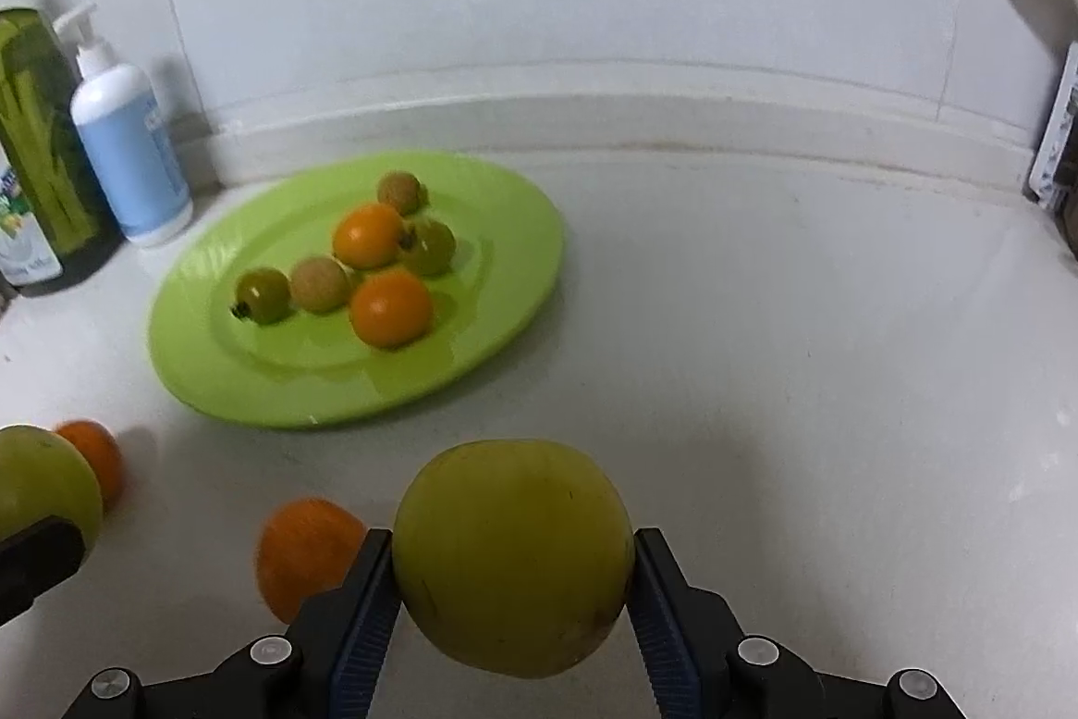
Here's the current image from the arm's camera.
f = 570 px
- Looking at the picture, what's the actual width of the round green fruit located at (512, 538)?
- approximately 46 millimeters
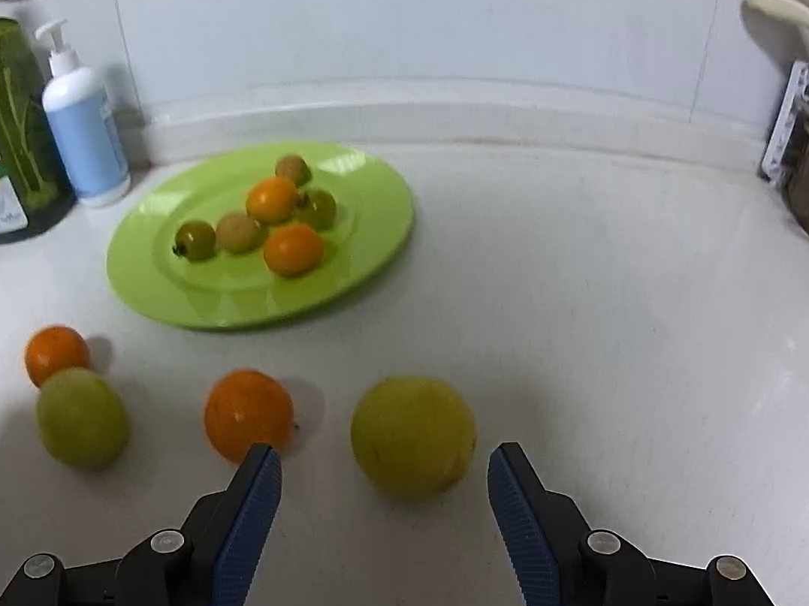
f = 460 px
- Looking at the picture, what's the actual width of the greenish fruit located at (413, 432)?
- approximately 47 millimeters
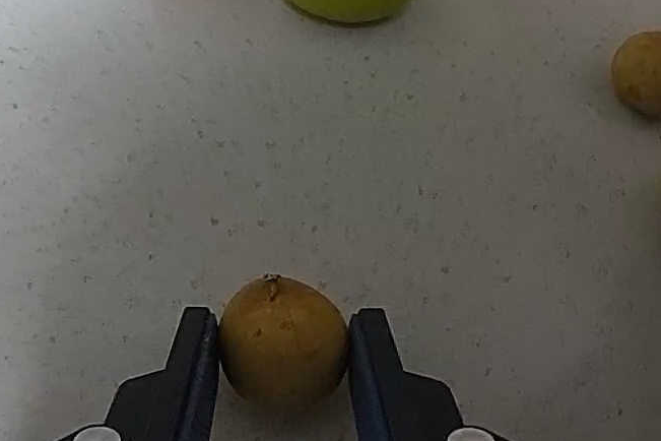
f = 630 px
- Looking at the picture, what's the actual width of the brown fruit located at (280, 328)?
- approximately 23 millimeters
